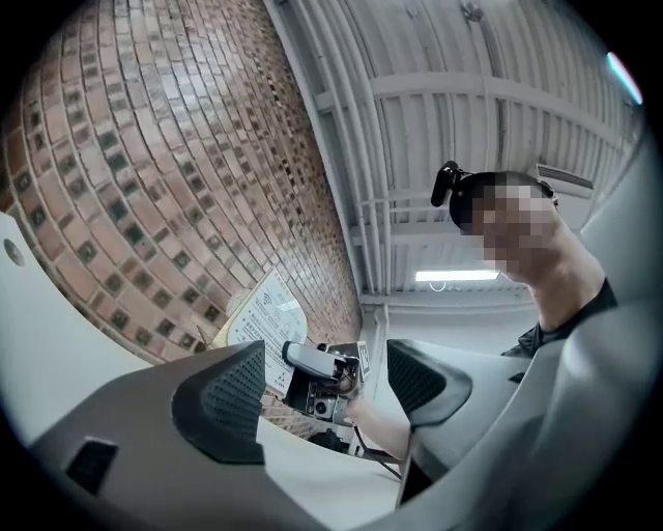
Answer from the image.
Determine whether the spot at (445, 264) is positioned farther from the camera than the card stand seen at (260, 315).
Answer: yep
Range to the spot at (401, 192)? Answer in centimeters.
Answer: 170 cm
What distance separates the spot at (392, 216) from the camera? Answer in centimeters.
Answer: 215 cm
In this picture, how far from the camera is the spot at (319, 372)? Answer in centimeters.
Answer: 18 cm
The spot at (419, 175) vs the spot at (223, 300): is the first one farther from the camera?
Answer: yep
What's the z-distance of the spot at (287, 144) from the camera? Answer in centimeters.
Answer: 82 cm
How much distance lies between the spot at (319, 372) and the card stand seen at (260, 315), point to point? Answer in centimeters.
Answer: 11 cm
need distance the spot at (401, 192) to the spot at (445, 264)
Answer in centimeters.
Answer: 168 cm
